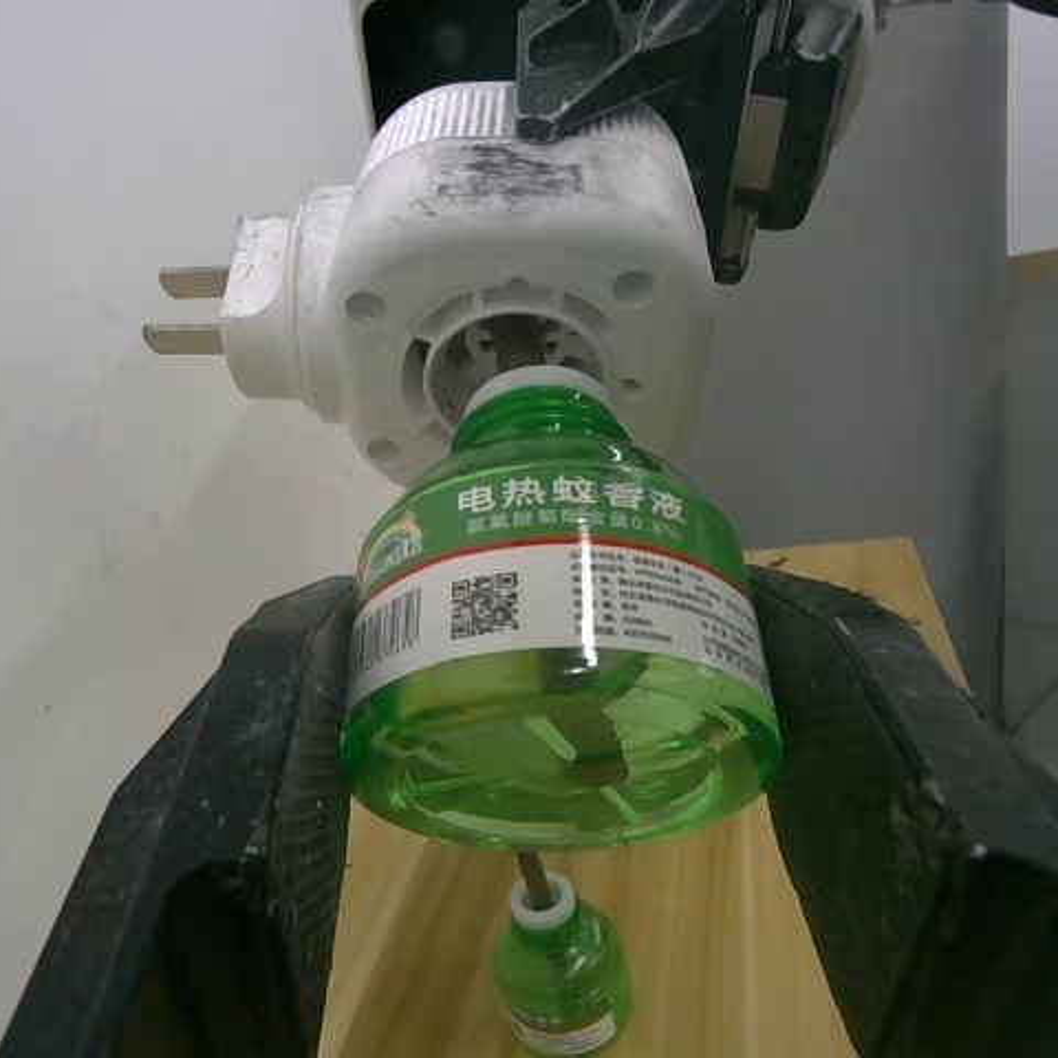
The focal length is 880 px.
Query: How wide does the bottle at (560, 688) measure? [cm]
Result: Approximately 3.8 cm.
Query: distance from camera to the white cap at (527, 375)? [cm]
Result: Looks like 9.4 cm.
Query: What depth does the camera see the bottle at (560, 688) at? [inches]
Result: Maybe 2.7 in.
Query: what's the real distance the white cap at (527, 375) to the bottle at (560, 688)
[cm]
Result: Just about 3.8 cm.
